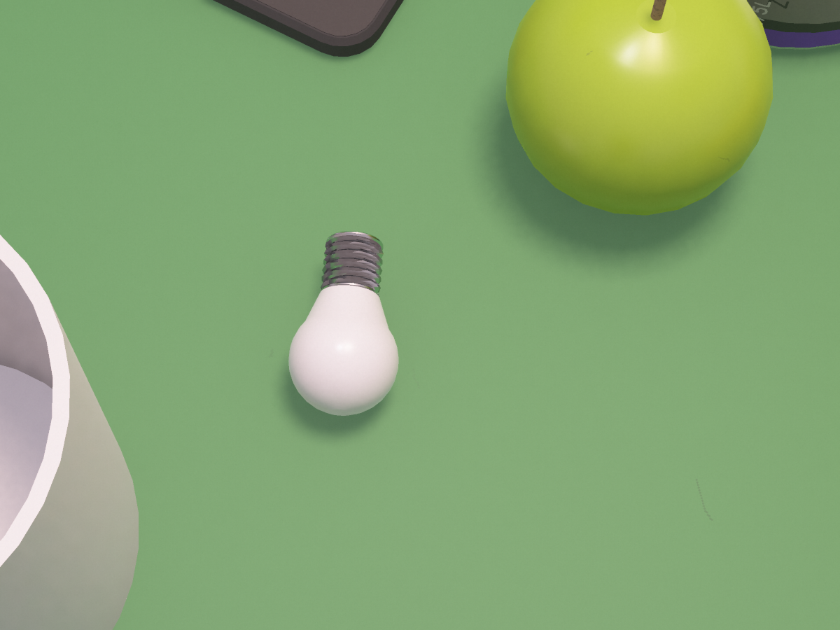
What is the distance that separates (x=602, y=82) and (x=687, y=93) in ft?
0.06

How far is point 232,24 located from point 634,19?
0.12 metres

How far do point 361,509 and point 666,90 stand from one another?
116 mm

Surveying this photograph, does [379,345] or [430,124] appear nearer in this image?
[379,345]

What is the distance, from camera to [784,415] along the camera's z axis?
15.36 inches

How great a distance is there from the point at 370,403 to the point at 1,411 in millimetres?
85

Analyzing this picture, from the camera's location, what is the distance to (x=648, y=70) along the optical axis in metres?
0.36

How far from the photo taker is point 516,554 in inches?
14.81

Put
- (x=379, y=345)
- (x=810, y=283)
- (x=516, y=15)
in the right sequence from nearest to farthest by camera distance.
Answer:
(x=379, y=345)
(x=810, y=283)
(x=516, y=15)

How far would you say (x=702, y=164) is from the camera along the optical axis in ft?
1.22

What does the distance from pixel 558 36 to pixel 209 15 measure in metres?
0.10

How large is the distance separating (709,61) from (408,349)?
96mm

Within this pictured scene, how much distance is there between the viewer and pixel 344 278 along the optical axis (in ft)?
1.25

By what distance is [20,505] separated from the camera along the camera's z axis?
0.37 m

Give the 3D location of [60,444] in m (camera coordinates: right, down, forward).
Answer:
(-0.063, 0.023, 0.291)

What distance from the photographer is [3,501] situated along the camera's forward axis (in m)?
0.38

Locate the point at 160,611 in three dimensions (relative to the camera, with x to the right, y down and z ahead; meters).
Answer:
(-0.057, 0.066, 0.370)

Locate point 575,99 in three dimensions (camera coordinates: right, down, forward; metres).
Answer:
(0.034, -0.047, 0.367)

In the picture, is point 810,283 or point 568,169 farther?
point 810,283

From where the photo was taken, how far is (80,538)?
1.043 feet

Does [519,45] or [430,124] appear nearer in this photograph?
[519,45]

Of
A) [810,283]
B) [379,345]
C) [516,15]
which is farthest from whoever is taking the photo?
[516,15]

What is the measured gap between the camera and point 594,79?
1.194 ft
